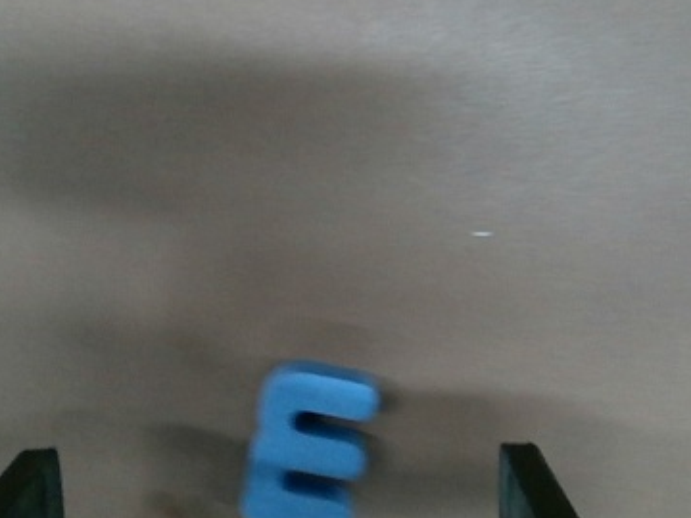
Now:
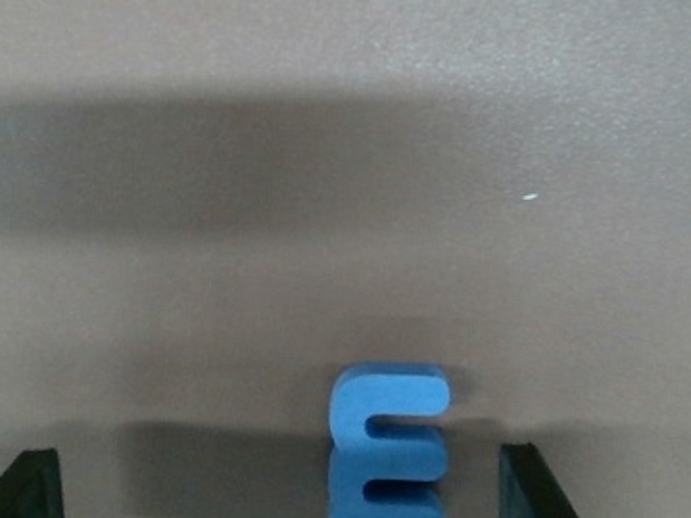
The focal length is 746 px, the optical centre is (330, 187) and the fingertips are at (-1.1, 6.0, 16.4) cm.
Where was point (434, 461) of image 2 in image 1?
[351, 462]
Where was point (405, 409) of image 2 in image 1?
[331, 410]
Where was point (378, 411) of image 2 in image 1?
[306, 408]
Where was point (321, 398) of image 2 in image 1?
[253, 387]
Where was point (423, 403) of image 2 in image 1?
[348, 407]
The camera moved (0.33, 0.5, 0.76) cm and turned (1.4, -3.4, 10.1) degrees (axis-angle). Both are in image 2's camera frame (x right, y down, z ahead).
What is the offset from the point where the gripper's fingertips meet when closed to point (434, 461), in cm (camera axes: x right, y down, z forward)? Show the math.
Same point in image 1: (351, 462)
Lens distortion: small, but the parallax is too slight for a reliable depth
Depth by eye ≈ 14.9 cm
Right of the camera = (x - centre x) × depth / focal length = (434 - 330) × 14.9 / 746 = 2.1 cm
Down from the camera = (y - centre y) × depth / focal length = (461 - 187) × 14.9 / 746 = 5.5 cm
Offset = (right, down, depth) - fingertips = (2.1, 5.5, 14.9) - (-1.1, 6.0, 16.4) = (3.2, -0.5, -1.5) cm
Would the fingertips close on that exact spot? maybe
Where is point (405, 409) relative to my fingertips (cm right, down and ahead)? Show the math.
Same point in image 1: (331, 410)
Lens distortion: small
Corrected for the turn = (331, 410) rotated by (-1.4, 3.4, -10.1) degrees = (416, 423)
Parallax in y = 423 - 409 = 14 px
Pixels from centre = 423 - 187 = 236 px
Depth = (focal length × move down - pixels from centre × move ahead) / parallax = (746 × 0.5 - 236 × 0.76) / 14 = (373 - 179.36) / 14 = 193.64 / 14 = 13.8 cm
Right of the camera = (x - centre x) × depth / focal length = (405 - 330) × 13.8 / 746 = 1.4 cm
Down from the camera = (y - centre y) × depth / focal length = (409 - 187) × 13.8 / 746 = 4.1 cm
Offset = (right, down, depth) - fingertips = (1.4, 4.1, 13.8) - (-1.1, 6.0, 16.4) = (2.5, -1.9, -2.6) cm
Would the fingertips close on that exact spot? no
